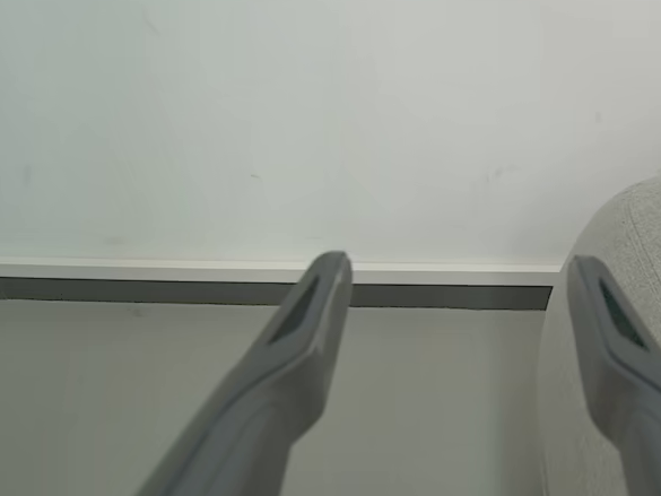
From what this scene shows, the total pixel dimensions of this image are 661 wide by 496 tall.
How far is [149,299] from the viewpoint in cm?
82.6

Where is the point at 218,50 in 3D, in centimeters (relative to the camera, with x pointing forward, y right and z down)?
(60.5, -11.3, -20.4)

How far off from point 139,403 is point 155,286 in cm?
17.3

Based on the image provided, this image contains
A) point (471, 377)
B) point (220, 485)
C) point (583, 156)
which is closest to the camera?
point (220, 485)

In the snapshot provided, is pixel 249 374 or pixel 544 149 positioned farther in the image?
pixel 544 149

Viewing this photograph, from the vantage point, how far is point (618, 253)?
304mm

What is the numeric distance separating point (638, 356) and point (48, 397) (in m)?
0.753

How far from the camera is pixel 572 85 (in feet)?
1.742

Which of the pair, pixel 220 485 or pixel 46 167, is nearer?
pixel 220 485

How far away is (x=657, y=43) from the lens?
486 mm

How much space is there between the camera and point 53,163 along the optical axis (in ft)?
2.408

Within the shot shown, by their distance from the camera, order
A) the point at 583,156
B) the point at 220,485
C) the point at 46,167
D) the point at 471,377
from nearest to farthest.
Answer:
the point at 220,485
the point at 583,156
the point at 471,377
the point at 46,167

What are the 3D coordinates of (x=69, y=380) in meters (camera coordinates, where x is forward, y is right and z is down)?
(0.737, -0.300, 0.155)

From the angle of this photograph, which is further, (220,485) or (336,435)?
(336,435)

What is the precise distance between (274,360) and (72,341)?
77.5cm

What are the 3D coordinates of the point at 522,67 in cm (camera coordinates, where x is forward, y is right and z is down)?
(53.4, 19.1, -18.6)

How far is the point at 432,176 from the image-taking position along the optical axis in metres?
0.630

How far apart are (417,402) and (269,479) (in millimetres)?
571

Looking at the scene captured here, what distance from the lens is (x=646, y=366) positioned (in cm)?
7.2

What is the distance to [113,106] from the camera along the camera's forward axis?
0.672 meters

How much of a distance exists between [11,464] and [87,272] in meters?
0.250

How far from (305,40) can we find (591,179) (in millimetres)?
343

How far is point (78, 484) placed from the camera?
613mm
